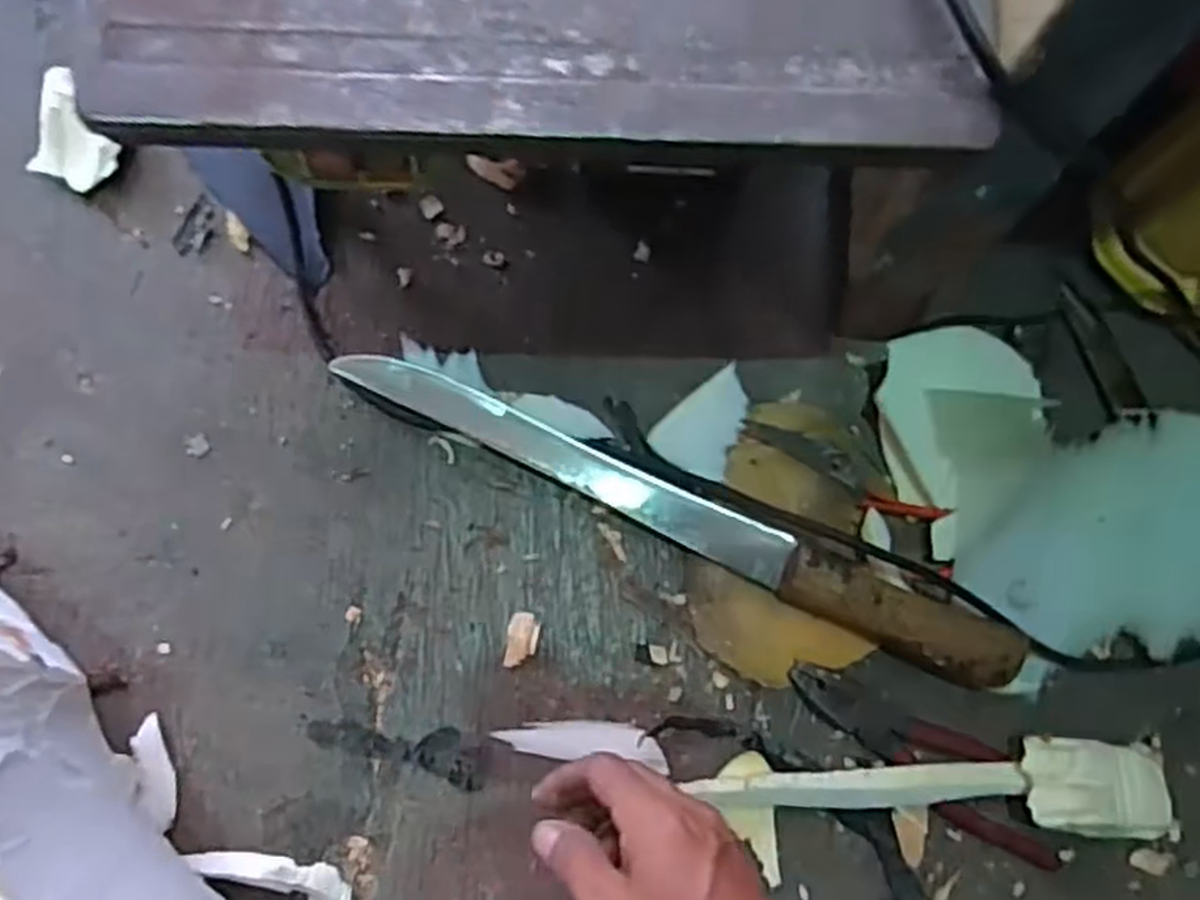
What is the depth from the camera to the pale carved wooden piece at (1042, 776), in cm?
54.8
